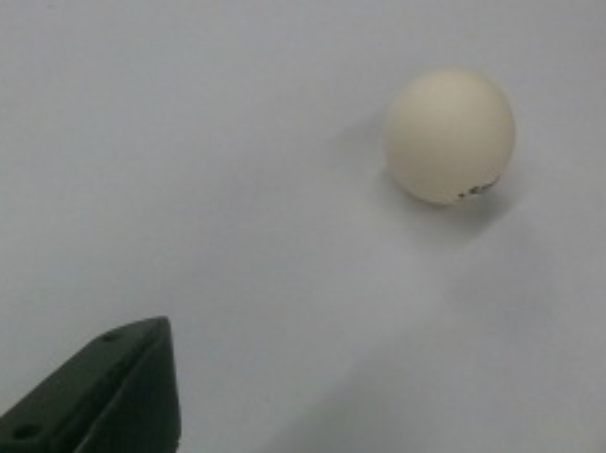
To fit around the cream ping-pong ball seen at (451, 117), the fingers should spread 38 millimeters.
